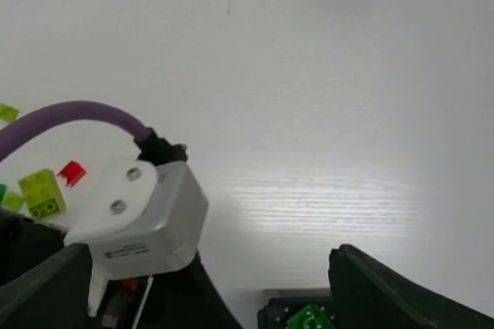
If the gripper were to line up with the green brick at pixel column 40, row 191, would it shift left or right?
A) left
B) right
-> A
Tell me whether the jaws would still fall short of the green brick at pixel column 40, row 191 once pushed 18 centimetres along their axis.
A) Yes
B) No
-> A
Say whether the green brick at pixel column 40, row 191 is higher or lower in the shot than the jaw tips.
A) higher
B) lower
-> A
